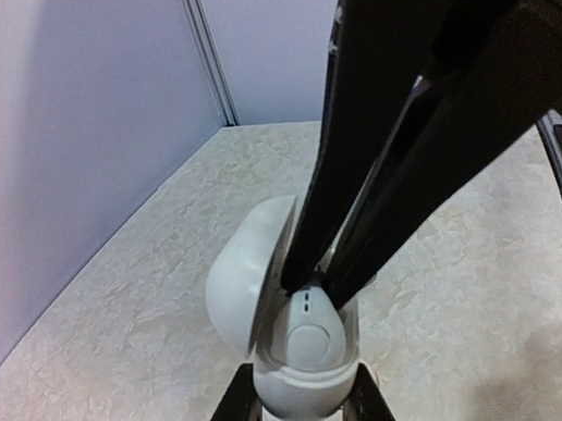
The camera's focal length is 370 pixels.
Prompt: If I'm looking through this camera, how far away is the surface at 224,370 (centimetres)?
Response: ~35.4 centimetres

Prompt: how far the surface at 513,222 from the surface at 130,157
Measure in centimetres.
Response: ~65.3 centimetres

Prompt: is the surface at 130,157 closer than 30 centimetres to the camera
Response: No

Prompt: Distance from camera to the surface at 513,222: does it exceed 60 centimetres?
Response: No

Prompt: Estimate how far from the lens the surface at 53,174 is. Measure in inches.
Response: ~20.8 inches

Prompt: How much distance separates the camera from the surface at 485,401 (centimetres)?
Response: ~25.0 centimetres

